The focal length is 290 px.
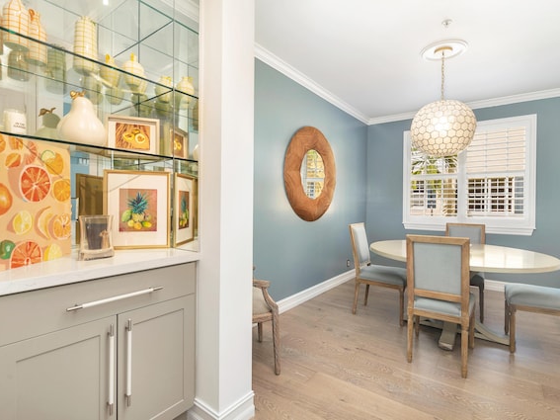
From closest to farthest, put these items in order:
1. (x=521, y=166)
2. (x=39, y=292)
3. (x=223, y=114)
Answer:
(x=39, y=292), (x=223, y=114), (x=521, y=166)

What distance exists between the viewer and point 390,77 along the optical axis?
326cm

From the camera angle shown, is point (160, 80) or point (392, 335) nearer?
point (160, 80)

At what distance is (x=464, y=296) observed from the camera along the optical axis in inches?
77.1

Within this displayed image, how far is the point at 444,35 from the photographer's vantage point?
2.41m

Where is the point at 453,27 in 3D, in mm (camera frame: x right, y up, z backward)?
(1411, 1480, -2302)

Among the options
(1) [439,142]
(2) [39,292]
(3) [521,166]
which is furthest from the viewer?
(3) [521,166]

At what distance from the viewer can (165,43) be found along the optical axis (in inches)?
66.5

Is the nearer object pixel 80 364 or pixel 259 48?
pixel 80 364

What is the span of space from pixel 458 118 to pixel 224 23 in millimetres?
2015

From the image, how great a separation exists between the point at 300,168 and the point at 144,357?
97.6 inches

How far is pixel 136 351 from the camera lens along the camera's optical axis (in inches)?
50.7

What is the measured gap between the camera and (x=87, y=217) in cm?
132

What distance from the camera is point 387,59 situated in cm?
285

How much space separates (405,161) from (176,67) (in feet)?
12.6

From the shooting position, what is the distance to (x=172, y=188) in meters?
1.61

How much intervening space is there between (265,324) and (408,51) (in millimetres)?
2903

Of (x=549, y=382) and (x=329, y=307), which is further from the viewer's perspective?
(x=329, y=307)

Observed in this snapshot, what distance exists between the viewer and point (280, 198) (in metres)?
3.11

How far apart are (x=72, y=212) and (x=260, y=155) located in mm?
1734

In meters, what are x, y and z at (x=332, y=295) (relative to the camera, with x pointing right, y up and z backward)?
(0.67, -1.09, -3.65)

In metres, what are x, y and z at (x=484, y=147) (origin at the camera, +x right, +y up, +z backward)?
(2.87, 0.87, -3.96)

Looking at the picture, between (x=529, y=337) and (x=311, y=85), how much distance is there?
131 inches
